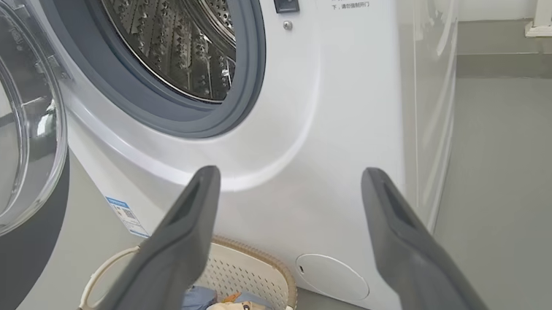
Need depth of the spot at 471,26 from the camera. I need it in cm. Number only.

115.5

Which of these is closer to the viewer: the spot at 404,69 or the basket near 250,259?

spot at 404,69

I need to know which of the spot at 542,258 and the machine near 323,112 is farther from the camera.

spot at 542,258

So how far away from us is the spot at 547,257 in this picture, in cm? Number only.

55.7

Estimate the true distance between the machine near 323,112 and the spot at 471,26. I need it in cm. Number only.

107.6

what is distance of the spot at 132,51 to the camera
I need it in cm. Number only.

57.5

